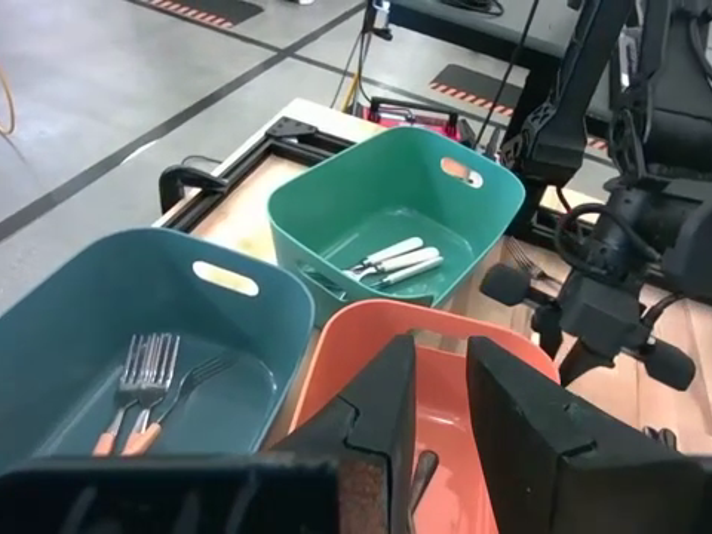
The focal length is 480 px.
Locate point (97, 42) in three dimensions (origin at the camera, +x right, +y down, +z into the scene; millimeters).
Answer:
(-1422, -1244, 2785)

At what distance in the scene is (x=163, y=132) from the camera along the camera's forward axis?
225.0cm

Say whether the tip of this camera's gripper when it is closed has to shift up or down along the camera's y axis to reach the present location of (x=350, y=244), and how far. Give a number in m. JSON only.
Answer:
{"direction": "up", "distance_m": 0.049}

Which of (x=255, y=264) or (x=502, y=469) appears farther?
(x=255, y=264)

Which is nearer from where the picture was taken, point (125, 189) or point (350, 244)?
point (350, 244)

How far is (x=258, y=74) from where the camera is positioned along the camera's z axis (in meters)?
2.806

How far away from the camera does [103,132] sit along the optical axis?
2189 millimetres

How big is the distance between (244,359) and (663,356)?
0.362m

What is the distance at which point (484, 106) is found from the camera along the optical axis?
2966 mm

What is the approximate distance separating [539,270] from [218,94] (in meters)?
2.366

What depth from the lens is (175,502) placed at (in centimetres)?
3.7

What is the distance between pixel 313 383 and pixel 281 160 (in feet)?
1.477

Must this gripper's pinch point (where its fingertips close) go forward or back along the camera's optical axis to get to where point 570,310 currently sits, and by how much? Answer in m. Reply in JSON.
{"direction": "forward", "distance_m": 0.253}

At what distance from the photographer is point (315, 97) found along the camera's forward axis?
272.2cm

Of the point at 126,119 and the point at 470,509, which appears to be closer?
the point at 470,509

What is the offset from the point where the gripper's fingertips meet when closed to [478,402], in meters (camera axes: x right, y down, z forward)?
(0.003, 0.006, -0.018)

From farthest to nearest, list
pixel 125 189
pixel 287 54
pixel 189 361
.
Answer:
pixel 287 54 → pixel 125 189 → pixel 189 361

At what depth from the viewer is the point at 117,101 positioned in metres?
2.386

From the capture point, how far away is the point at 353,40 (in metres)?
3.394

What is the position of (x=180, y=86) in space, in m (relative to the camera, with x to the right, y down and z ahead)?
(-0.900, -0.932, 2.571)

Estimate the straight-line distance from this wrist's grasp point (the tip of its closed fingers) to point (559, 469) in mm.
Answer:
52

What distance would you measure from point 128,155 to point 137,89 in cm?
58.3

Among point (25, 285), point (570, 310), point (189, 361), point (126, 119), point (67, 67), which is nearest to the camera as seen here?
point (570, 310)

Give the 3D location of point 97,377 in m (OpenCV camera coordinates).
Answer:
(-0.217, 0.093, 0.422)

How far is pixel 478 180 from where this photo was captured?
1.937ft

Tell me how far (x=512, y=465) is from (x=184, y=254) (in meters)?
0.383

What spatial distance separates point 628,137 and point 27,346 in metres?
0.471
